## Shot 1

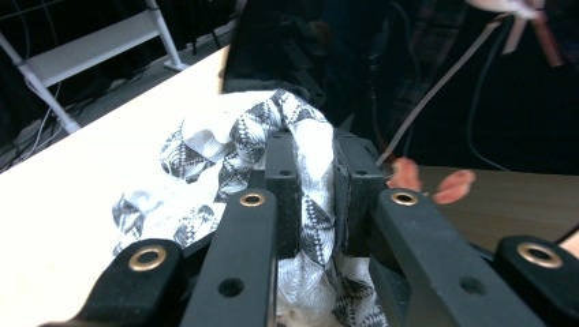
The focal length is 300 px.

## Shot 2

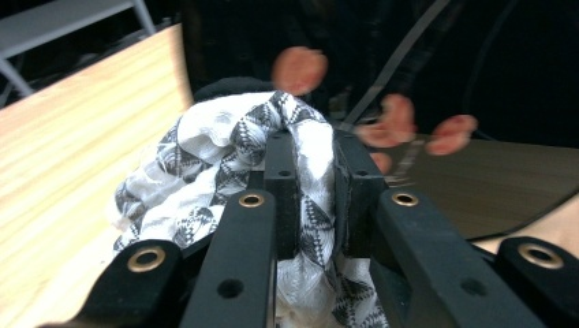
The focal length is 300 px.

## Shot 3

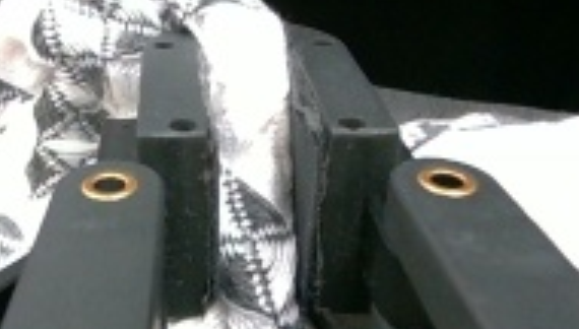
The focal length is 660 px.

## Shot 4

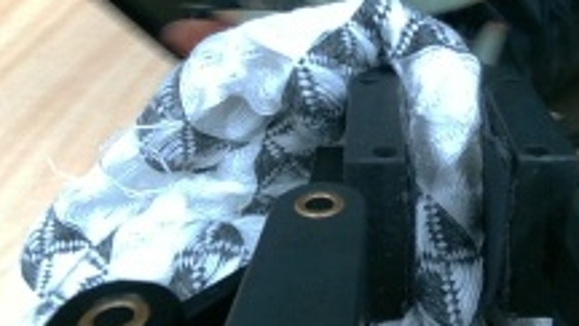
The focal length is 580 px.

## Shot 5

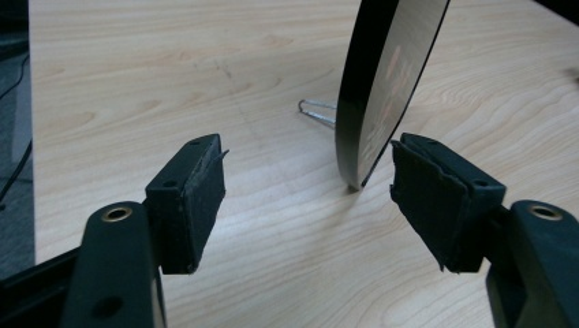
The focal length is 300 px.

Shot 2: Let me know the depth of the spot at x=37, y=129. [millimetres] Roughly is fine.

Approximately 287 mm

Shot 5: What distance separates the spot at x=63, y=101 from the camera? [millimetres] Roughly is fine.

Approximately 233 mm

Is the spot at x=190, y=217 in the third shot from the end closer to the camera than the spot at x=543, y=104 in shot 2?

Yes

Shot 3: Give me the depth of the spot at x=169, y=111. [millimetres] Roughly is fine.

Approximately 82 mm

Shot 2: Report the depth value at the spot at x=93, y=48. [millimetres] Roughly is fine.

Approximately 1833 mm

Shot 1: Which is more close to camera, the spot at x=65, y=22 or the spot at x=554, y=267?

The spot at x=554, y=267

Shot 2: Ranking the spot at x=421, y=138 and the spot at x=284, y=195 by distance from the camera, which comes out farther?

The spot at x=421, y=138

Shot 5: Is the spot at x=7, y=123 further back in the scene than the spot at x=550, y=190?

Yes

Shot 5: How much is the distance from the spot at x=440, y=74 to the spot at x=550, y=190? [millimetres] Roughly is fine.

Approximately 169 mm

